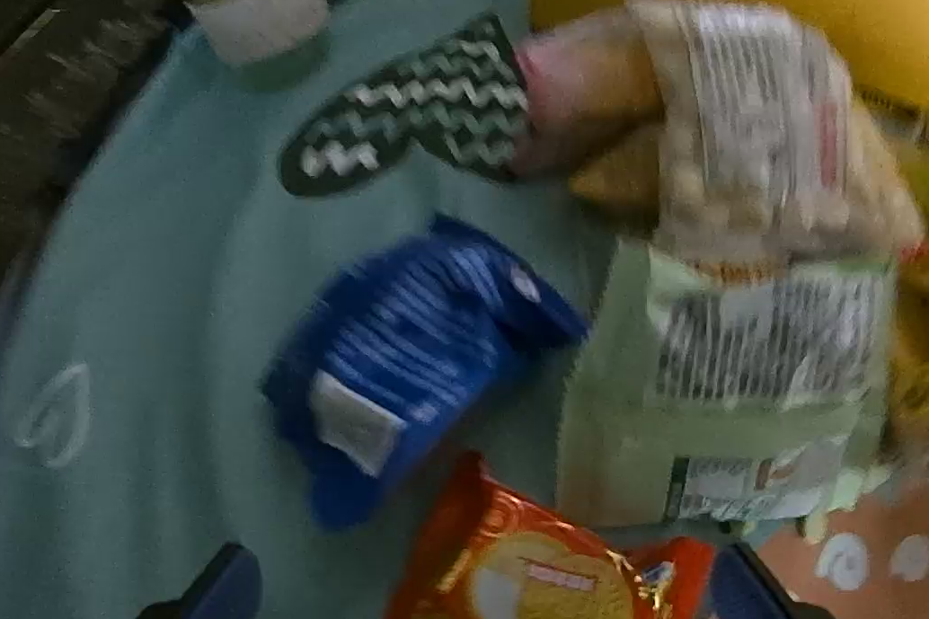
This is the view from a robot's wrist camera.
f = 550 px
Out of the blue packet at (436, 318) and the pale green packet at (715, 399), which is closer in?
The pale green packet.
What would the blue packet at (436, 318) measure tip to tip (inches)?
Around 3.4 inches.
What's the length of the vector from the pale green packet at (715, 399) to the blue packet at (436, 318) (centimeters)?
Around 7.7 centimeters.
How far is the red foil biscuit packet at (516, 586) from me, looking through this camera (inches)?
Around 5.5 inches.
